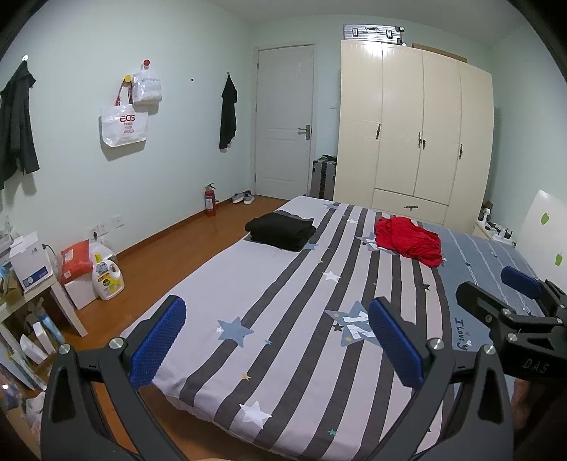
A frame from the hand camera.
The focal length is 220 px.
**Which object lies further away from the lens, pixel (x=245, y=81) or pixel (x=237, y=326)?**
pixel (x=245, y=81)

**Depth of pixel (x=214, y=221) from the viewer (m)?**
2.24 m from the camera.

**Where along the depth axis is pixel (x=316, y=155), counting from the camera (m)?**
Maybe 2.49 m.

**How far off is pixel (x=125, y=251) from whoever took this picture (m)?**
1.52 m, roughly.

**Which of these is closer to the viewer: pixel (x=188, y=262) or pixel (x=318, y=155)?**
Pixel (x=188, y=262) sits closer.

